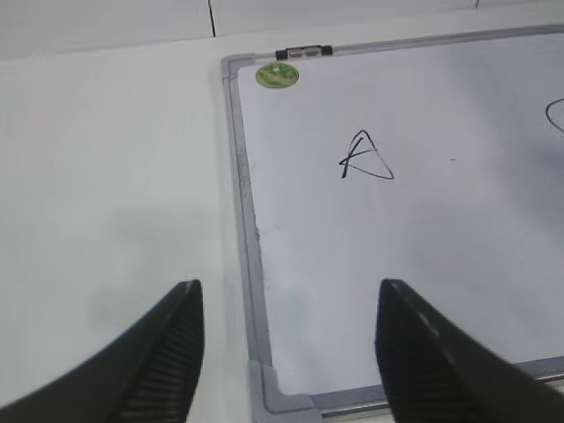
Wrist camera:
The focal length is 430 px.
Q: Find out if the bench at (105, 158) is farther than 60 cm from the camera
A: no
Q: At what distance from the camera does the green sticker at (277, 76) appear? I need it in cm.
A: 44.1
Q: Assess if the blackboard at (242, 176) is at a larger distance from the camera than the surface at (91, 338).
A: yes
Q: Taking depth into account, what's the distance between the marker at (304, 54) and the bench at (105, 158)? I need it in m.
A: 0.227
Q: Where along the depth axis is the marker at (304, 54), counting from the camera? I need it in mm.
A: 460
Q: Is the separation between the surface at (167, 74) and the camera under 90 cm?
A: yes
